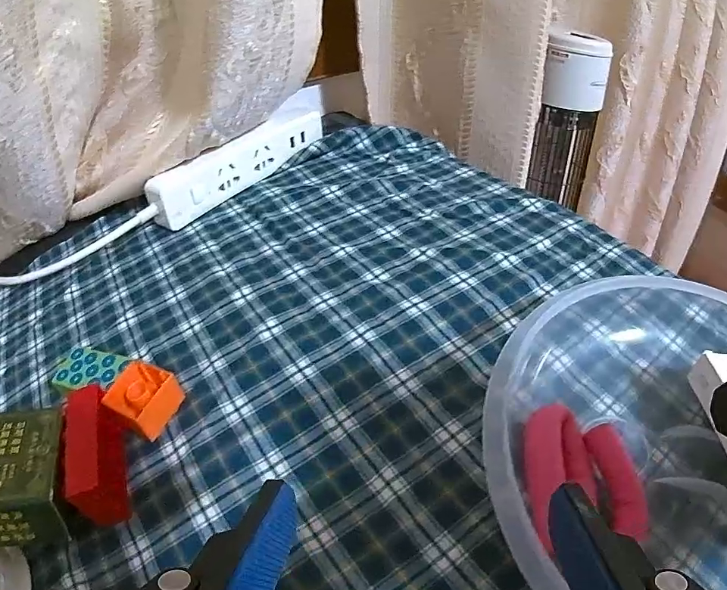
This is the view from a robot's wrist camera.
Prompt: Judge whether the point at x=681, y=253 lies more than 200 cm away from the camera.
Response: No.

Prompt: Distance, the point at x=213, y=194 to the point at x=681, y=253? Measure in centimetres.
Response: 143.1 cm.

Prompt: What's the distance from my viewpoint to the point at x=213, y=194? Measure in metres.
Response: 0.388 m.

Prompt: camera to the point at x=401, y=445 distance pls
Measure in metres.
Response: 0.203 m.

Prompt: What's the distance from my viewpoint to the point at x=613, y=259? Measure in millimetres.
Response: 298 mm.

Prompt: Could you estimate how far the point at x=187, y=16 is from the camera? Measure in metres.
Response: 0.339 m.

